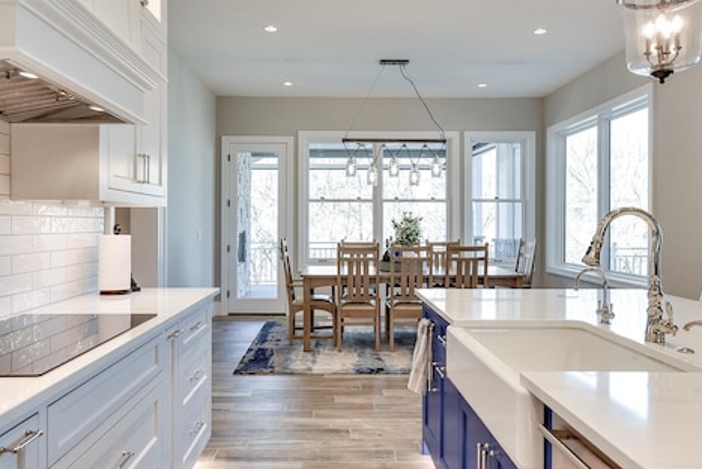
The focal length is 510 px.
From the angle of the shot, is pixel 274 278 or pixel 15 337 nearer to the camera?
pixel 15 337

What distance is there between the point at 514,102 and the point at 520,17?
2.84 meters

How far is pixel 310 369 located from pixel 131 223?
1888 millimetres

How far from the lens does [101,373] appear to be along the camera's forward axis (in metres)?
1.40

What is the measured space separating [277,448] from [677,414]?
2319 mm

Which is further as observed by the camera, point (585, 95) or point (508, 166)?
point (508, 166)

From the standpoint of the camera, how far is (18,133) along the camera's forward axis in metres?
1.99

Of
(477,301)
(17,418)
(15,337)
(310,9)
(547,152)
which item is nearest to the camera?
(17,418)

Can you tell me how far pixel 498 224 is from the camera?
6850 millimetres

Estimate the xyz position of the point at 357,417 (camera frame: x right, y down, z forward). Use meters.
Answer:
(0.04, 1.16, 3.28)

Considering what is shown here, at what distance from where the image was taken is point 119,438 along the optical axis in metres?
1.53

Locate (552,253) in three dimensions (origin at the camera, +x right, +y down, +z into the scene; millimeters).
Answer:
(2531, 233, 6506)

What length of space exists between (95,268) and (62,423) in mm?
1608

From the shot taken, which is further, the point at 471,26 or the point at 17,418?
the point at 471,26

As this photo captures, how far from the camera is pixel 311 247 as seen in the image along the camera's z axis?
6.73m

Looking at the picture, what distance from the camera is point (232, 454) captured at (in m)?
2.75

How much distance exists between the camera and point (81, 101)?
66.2 inches

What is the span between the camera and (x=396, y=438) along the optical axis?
298 cm

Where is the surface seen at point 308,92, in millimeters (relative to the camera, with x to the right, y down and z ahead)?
(-527, -1773, 6321)

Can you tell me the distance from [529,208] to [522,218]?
0.16 m

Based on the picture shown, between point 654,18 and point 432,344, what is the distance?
1.58m

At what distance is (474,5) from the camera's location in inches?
147

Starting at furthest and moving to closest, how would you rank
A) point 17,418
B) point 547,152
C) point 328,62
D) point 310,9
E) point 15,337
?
1. point 547,152
2. point 328,62
3. point 310,9
4. point 15,337
5. point 17,418
